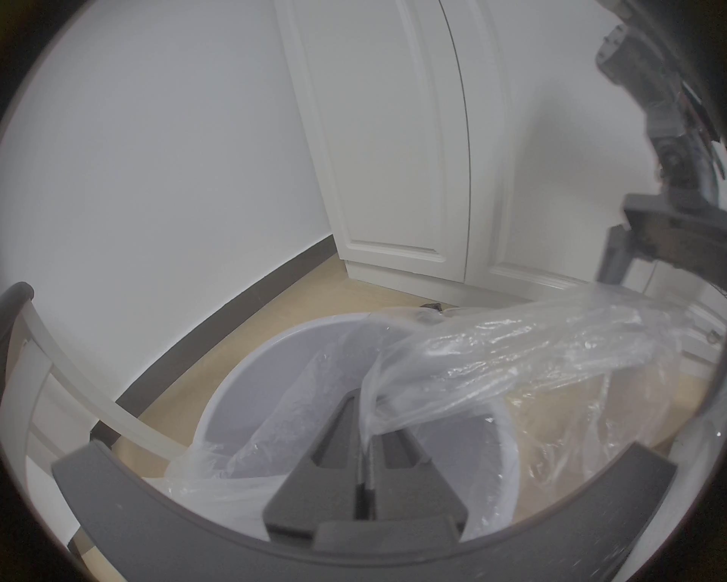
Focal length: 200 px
What is the range offset of pixel (211, 328) behind pixel (198, 182)?
A) 7.9 centimetres
B) 12.6 centimetres
B)
How far away does pixel (269, 373) sit from the point where this was shot?
A) 9.5 centimetres
B) 34.1 centimetres
C) 18.0 centimetres
D) 5.0 centimetres
C)
I'd like the distance from the camera to pixel (361, 290).
A) 64.4 centimetres
B) 32.3 centimetres
A)
Depth to pixel (205, 264), please.
A) 80.2 centimetres
B) 133.4 centimetres
C) 48.2 centimetres
D) 29.0 centimetres
C)
Of pixel (496, 271) and pixel (342, 225), which is a longer way from the camera?
A) pixel (496, 271)
B) pixel (342, 225)
B)
Next, the distance between pixel (198, 182) and pixel (269, 373).
A) 58.0 centimetres
B) 12.8 centimetres
C) 123.3 centimetres
D) 27.2 centimetres
A)
